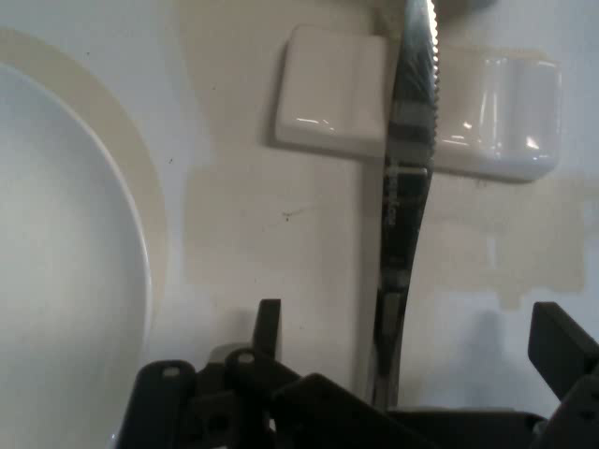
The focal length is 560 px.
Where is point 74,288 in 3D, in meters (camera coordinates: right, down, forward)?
(-0.081, 0.023, 0.204)

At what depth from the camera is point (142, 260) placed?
19.2 cm

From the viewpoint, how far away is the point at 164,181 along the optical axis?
21.5cm

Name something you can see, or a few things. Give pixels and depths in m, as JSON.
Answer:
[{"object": "serrated steel knife", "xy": [409, 159], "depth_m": 0.199}]

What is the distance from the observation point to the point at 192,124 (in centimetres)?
21.7

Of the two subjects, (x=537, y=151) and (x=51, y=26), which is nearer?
(x=537, y=151)

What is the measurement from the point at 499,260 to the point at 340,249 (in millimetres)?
59

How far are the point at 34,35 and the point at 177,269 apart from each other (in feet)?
0.354

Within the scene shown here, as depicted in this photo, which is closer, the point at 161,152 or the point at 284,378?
the point at 284,378

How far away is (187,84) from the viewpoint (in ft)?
0.719

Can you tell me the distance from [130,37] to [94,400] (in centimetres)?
13.6

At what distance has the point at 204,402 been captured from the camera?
4.54 inches

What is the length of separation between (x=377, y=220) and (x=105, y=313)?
0.340 feet

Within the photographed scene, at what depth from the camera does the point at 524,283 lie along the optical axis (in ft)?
0.688

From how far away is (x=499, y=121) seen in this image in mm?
201

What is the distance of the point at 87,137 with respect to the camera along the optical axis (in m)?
0.194

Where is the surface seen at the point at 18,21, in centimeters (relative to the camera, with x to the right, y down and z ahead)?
(-11.0, -7.9, 22.3)

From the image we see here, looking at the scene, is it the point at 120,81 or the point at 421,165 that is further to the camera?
the point at 120,81
